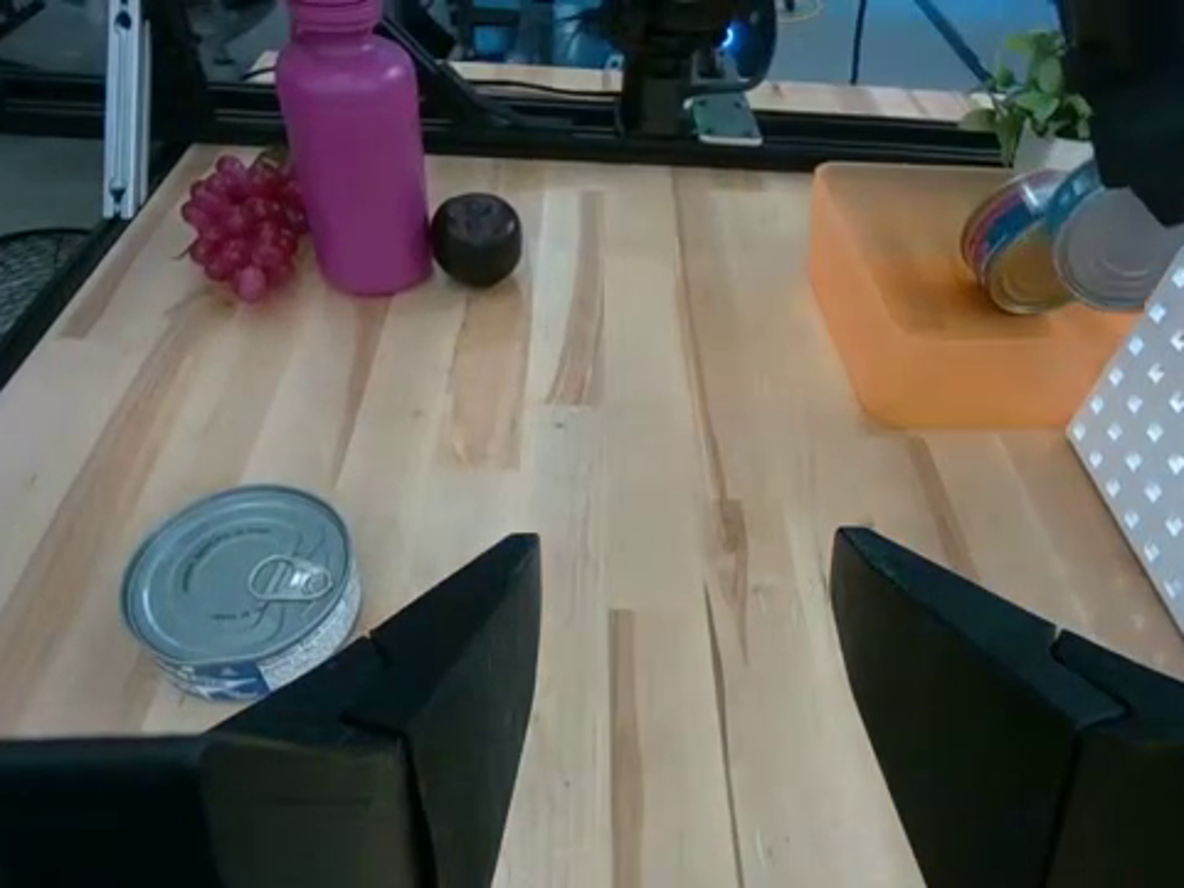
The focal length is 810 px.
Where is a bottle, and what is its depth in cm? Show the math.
Position in the image: (344, 72)
Edges: (291, 152), (421, 139)
Apparent size = √((421 - 291)² + (152 - 139)²) = 131 px
True size ≈ 7.0 cm
Distance from the camera = focal length · true size / apparent size = 810 · 7.0 / 131 = 43.3 cm
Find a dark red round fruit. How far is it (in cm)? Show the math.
Position in the image: (474, 233)
Edges: (477, 193), (477, 287)
Apparent size = 287 - 193 = 94 px
True size ≈ 5.7 cm
Distance from the camera = focal length · true size / apparent size = 810 · 5.7 / 94 = 49.1 cm
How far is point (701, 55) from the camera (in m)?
0.632
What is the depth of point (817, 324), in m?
0.506
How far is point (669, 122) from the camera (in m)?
0.626
